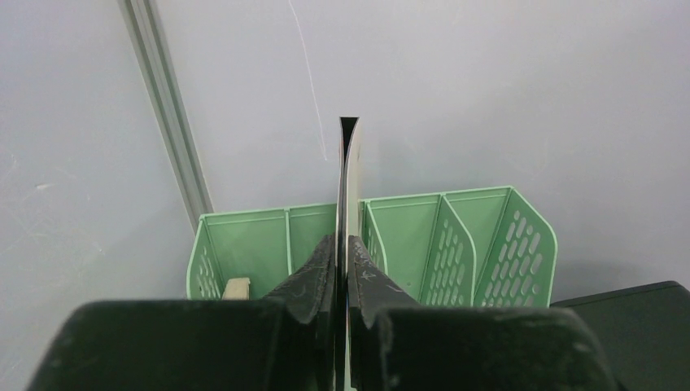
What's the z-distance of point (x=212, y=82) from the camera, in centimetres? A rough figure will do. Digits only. 48
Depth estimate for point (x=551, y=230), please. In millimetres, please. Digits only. 319
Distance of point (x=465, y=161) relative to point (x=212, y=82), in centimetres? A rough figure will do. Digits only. 36
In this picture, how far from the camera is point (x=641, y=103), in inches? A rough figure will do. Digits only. 14
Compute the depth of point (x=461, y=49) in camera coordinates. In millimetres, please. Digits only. 377
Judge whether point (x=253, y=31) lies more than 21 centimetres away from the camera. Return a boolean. True
